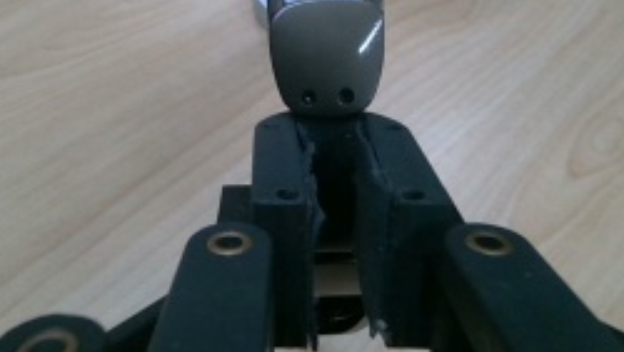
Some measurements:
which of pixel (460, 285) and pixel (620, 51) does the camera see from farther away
pixel (620, 51)

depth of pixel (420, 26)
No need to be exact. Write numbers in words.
thirty centimetres

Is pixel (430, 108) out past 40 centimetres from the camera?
no

